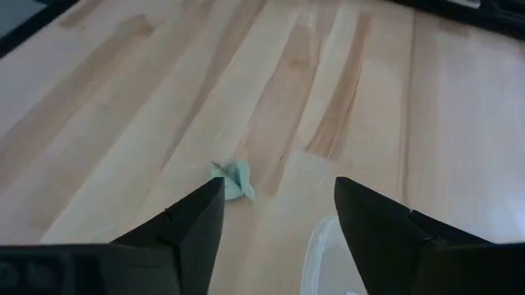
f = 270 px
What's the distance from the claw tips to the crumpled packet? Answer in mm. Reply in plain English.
Measured at the fingertips, my distance to the crumpled packet is 93 mm.
